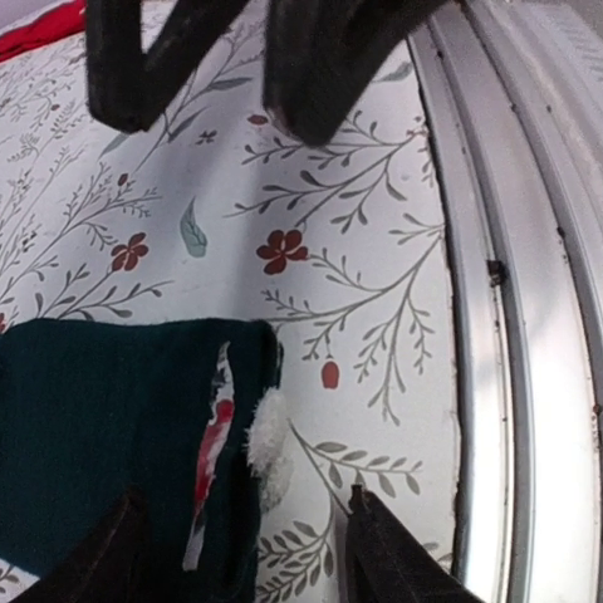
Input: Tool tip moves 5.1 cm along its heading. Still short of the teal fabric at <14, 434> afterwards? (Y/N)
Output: N
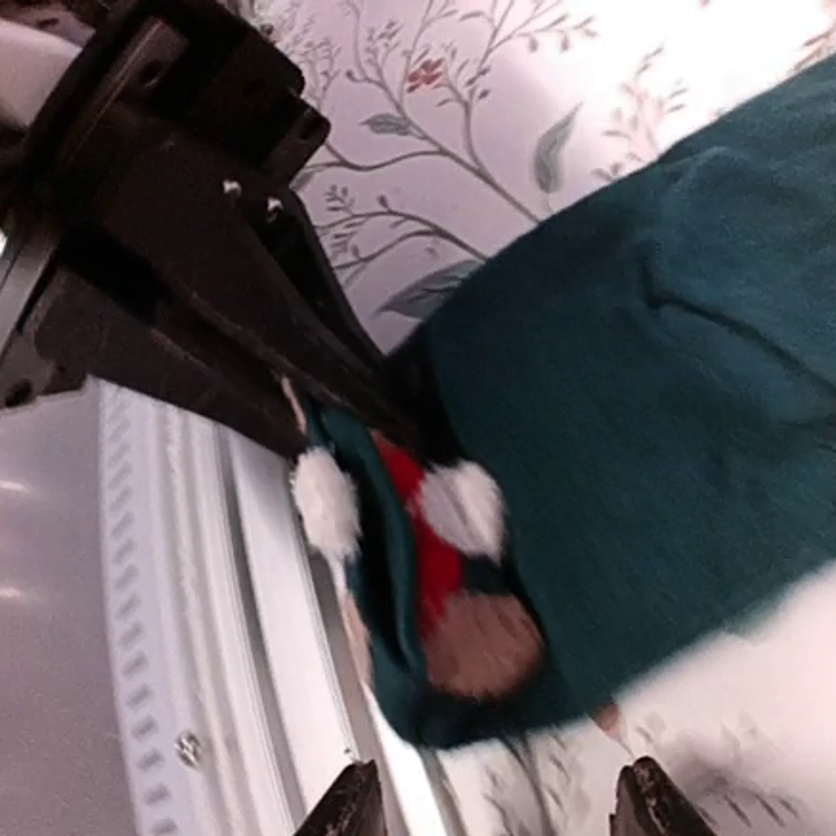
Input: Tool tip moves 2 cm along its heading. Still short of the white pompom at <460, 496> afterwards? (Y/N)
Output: Y
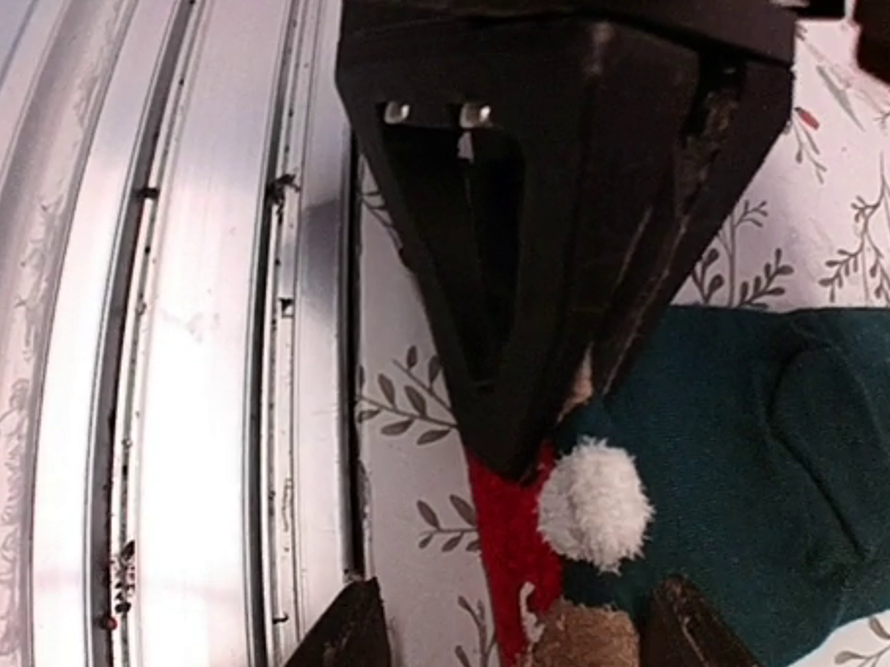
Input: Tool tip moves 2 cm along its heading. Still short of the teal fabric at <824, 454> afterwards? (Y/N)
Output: Y
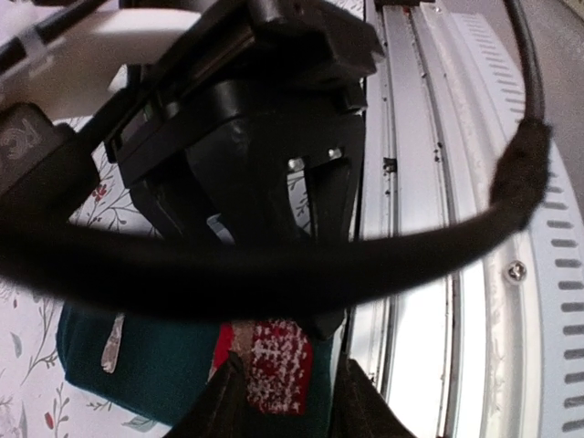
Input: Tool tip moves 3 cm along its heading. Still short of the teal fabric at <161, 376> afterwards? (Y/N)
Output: N
